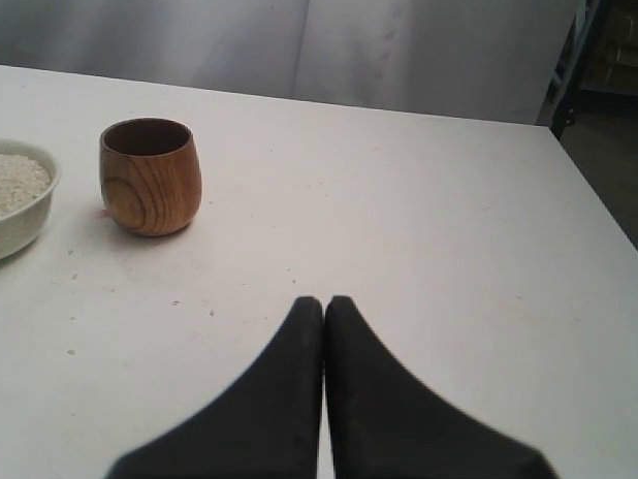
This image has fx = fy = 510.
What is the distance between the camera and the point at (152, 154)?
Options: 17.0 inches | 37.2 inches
17.0 inches
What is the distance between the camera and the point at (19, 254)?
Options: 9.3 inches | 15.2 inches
15.2 inches
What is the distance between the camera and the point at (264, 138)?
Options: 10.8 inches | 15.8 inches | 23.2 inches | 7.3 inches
23.2 inches
